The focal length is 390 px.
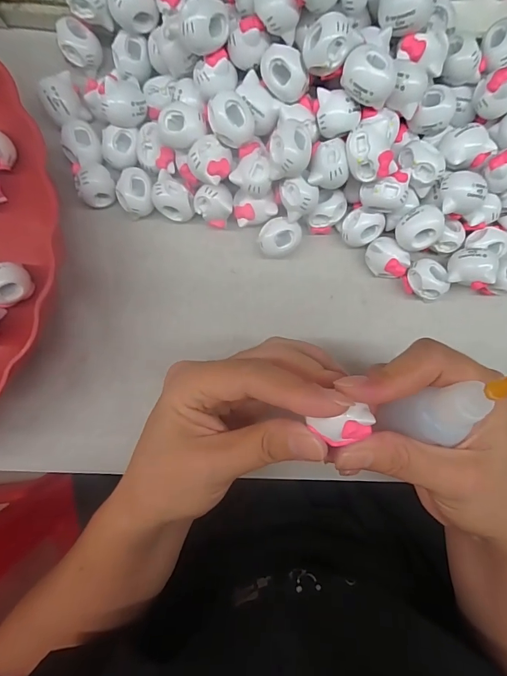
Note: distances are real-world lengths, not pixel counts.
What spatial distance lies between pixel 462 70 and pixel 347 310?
139 millimetres

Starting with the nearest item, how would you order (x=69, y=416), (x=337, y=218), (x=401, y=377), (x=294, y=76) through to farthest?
(x=401, y=377) → (x=294, y=76) → (x=337, y=218) → (x=69, y=416)

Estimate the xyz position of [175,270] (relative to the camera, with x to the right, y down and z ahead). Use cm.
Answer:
(-4.7, -4.0, 24.8)

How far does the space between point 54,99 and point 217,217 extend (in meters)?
0.11

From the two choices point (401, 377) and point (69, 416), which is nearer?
point (401, 377)

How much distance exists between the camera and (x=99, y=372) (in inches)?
9.81

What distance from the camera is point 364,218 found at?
0.22 metres

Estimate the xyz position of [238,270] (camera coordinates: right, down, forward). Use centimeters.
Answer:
(-0.8, -4.1, 24.3)

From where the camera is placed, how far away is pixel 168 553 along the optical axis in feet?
0.73

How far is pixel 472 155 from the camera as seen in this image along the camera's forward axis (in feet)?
0.67

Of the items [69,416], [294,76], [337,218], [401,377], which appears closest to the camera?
[401,377]

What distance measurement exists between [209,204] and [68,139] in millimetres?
85

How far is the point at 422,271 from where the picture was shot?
0.22 meters

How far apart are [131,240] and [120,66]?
0.09 m

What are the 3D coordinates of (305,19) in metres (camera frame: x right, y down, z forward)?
(0.026, -0.152, 0.196)

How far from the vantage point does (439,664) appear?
0.658ft

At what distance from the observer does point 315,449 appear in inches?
5.84

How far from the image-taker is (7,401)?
0.24m

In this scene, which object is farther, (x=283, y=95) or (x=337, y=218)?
(x=337, y=218)

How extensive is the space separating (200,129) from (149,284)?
9.2 centimetres

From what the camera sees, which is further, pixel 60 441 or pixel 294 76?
pixel 60 441

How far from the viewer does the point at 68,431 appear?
0.840ft

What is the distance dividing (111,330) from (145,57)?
0.513ft
